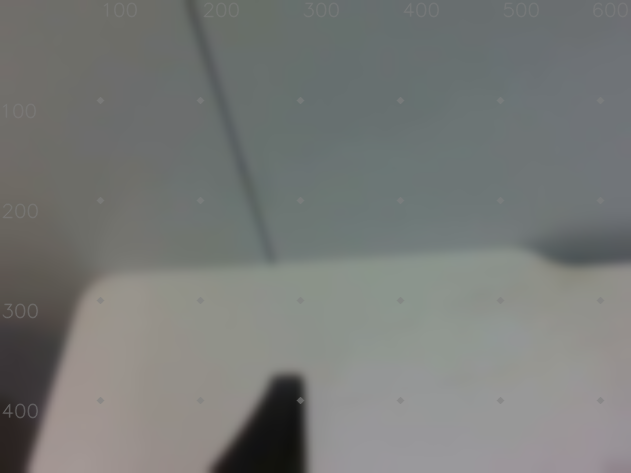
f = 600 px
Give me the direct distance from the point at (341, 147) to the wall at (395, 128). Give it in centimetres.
5.0
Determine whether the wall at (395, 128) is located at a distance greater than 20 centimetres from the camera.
yes
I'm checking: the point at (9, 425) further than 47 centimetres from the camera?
yes
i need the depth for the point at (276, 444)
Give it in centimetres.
8.9
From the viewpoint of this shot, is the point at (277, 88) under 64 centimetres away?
yes
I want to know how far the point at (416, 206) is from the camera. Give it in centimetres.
59.1
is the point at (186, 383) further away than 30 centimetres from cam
yes
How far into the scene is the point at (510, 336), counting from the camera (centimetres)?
58.6
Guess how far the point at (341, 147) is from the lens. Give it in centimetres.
52.7
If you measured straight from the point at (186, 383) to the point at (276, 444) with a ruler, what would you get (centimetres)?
52.9
